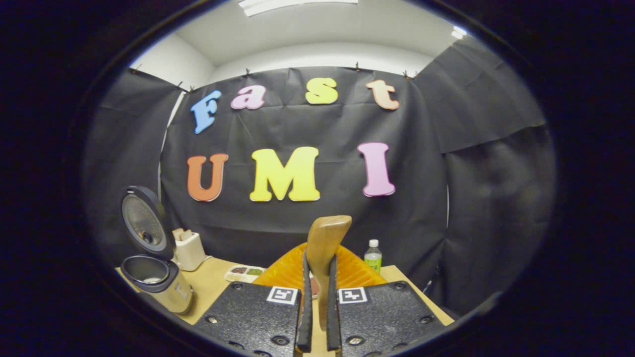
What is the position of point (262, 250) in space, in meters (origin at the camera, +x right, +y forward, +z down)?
(-0.298, 0.731, 0.412)

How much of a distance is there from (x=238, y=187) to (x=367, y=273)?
82.3 cm

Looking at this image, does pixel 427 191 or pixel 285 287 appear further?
pixel 427 191

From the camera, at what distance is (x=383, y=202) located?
75.2 cm

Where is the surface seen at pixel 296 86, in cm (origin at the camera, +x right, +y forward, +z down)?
(-14.3, 86.7, -72.6)

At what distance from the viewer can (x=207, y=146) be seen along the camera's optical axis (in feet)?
2.565

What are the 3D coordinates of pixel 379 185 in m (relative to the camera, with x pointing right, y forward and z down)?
(0.307, 0.749, 0.022)

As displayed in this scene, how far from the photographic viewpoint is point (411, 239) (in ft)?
2.321

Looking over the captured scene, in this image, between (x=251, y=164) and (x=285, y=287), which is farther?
(x=251, y=164)

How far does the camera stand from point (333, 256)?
0.106 metres

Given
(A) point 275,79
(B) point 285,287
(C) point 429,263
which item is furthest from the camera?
(A) point 275,79

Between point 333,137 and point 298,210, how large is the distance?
476mm

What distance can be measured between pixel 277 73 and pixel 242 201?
101.9cm

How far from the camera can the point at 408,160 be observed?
0.775 metres

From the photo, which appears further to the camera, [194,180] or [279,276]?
[194,180]

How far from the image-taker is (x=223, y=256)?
0.697 metres

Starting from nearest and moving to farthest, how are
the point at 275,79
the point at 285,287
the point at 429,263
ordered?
1. the point at 285,287
2. the point at 429,263
3. the point at 275,79

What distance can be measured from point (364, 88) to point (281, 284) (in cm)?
116.9

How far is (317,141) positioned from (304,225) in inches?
19.87

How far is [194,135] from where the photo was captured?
77.9 cm

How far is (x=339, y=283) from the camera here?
0.074m

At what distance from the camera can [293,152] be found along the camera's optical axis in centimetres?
82.5

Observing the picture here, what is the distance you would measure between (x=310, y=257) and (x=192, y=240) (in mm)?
768
